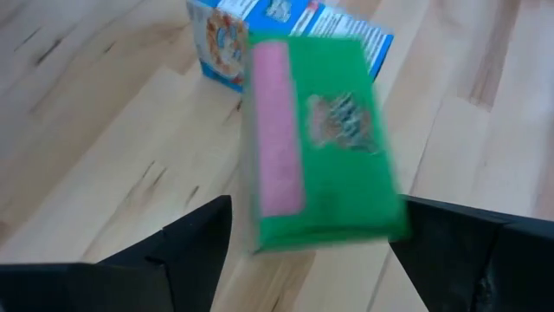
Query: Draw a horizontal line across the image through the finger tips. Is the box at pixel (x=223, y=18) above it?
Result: Yes.
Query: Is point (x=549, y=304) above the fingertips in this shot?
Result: No.
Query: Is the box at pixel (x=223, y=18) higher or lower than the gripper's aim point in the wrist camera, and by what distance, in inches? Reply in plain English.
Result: Move 3.0 inches up.
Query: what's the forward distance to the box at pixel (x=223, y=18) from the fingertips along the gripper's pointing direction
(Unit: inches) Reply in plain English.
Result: 3.3 inches from the fingertips.
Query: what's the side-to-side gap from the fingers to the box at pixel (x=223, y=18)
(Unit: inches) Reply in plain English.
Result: For the box at pixel (x=223, y=18): 1.7 inches left.
